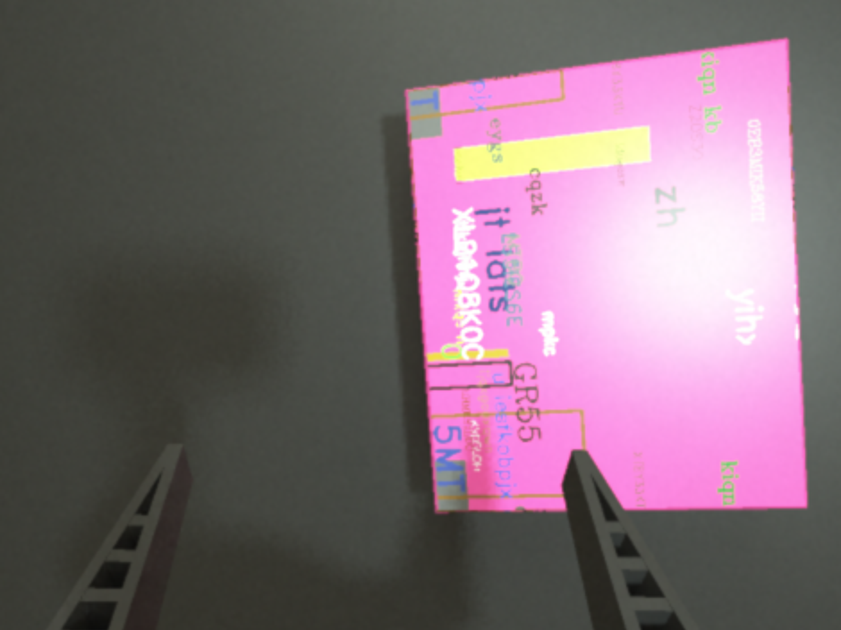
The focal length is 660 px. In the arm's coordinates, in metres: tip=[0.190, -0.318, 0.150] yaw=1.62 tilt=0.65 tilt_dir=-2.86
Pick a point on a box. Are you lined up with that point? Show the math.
Box: pixel (612, 281)
Going straight down, the gripper lands at: (425, 391)
Offset right in the image ≈ 0.050 m
Offset up in the image ≈ 0.035 m
Image right, in the arm's axes = (cos(yaw), sin(yaw)) = (cos(1.62), sin(1.62)) = (-0.049, 0.999)
Image up, in the arm's axes = (-sin(yaw), cos(yaw)) = (-0.999, -0.049)
Move = offset right * image right + offset up * image up = 0.050 * (-0.049, 0.999) + 0.035 * (-0.999, -0.049) = (-0.037, 0.048) m
Goal = tip + move = (0.190, -0.318) + (-0.037, 0.048) = (0.153, -0.270) m
Length of the move = sqrt((-0.037)^2 + 0.048^2) = 0.061 m
Lined up (within 0.02 m)? 0.061 >= 0.02, so no
